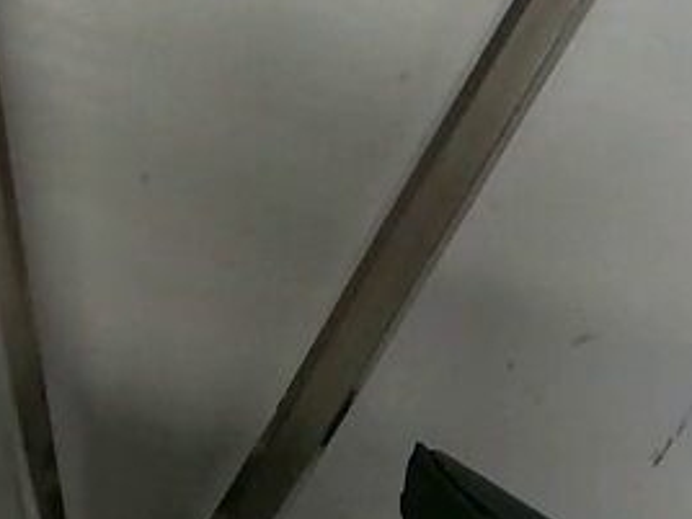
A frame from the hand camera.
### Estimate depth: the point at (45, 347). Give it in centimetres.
About 15.0 cm

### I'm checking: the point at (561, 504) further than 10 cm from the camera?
Yes

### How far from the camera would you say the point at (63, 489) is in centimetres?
About 15.7 cm

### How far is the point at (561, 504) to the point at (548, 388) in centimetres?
About 2.2 cm

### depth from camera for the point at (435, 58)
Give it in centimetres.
About 14.7 cm

